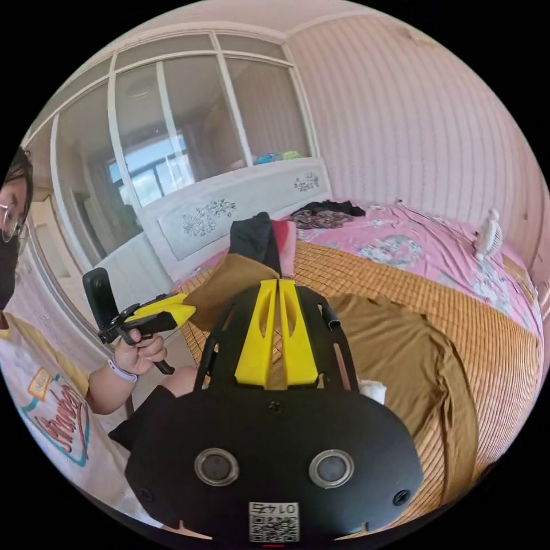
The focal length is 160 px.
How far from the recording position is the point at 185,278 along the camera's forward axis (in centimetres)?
99.0

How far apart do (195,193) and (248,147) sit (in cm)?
61.1

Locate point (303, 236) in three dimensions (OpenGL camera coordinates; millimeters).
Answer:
(189, 287, -1036)

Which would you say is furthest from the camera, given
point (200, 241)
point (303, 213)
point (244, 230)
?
point (303, 213)

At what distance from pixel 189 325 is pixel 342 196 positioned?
6.239 feet

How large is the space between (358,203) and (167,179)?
66.11 inches

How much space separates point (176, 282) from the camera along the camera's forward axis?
0.991m

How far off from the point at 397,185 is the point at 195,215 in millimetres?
1790

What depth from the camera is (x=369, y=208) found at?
1233 millimetres

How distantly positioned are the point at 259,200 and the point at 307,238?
0.535 metres

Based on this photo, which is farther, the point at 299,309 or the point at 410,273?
the point at 410,273

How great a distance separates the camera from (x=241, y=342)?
0.071 m

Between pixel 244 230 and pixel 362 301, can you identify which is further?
pixel 244 230

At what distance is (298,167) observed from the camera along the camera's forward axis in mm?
1308

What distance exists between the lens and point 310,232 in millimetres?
1058

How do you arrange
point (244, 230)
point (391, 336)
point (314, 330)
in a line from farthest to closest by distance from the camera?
1. point (244, 230)
2. point (391, 336)
3. point (314, 330)

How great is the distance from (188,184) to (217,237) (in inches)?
16.69

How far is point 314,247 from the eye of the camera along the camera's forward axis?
0.889 metres

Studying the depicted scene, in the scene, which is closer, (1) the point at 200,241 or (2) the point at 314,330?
(2) the point at 314,330

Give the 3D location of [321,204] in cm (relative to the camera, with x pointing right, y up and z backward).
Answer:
(40.2, 66.3, -129.4)

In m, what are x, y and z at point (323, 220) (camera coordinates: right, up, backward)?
(0.355, 0.438, -1.100)

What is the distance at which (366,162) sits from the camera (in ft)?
3.912

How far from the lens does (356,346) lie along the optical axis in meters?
0.399
